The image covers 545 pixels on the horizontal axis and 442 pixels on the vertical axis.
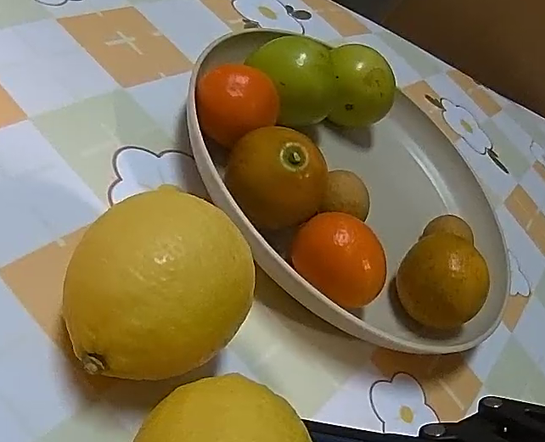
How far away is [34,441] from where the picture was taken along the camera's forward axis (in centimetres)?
17.2

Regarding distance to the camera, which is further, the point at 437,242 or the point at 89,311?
the point at 437,242

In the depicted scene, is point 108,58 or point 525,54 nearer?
point 108,58

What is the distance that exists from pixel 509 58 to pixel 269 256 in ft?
1.870

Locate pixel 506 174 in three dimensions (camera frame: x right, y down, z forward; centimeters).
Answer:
(18.5, -4.1, 48.0)

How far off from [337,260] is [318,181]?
3.2 cm

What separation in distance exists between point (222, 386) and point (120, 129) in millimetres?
146

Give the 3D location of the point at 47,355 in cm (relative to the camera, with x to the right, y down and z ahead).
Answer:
(-7.2, 4.2, 19.2)

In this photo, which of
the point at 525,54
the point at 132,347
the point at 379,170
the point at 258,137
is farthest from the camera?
the point at 525,54

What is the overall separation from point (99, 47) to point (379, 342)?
0.192m

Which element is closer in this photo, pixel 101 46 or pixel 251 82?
pixel 251 82

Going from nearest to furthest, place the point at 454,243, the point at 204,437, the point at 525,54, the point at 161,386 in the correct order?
the point at 204,437, the point at 161,386, the point at 454,243, the point at 525,54

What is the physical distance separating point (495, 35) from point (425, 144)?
1.238 ft

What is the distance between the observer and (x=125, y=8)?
33.2cm

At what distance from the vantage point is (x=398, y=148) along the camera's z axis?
0.381m

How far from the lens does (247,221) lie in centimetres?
24.0

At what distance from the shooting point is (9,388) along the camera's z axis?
0.585 feet

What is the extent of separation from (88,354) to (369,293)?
126mm

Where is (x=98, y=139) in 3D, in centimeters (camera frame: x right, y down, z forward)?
(-7.3, -3.6, 26.2)

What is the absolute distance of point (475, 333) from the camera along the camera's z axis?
11.42 inches

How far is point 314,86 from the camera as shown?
11.88 inches

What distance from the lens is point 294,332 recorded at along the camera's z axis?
257 millimetres

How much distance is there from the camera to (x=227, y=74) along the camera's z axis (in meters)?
0.270
